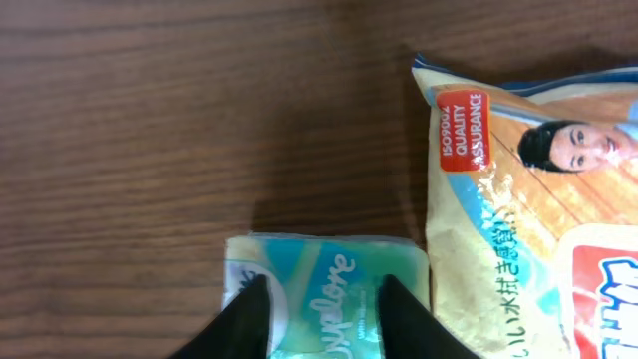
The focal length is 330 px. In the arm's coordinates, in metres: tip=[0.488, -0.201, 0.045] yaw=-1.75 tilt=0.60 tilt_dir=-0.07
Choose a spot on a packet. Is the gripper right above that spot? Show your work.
Packet: pixel (532, 229)
Where the gripper would land: (321, 284)
Error right in the image ≈ 0.070 m
Error up in the image ≈ 0.019 m
Image right, in the arm's axes = (cos(yaw), sin(yaw)) = (cos(-1.75), sin(-1.75)) = (-0.178, -0.984)
Image up, in the arm's axes = (-sin(yaw), cos(yaw)) = (0.984, -0.178)
Move = error right * image right + error up * image up = 0.070 * (-0.178, -0.984) + 0.019 * (0.984, -0.178) = (0.006, -0.072) m
Target = tip + move = (0.488, -0.201) + (0.006, -0.072) = (0.494, -0.273) m
Length of the move = sqrt(0.006^2 + (-0.072)^2) = 0.072 m
Lined up (within 0.02 m)? 0.072 >= 0.02, so no
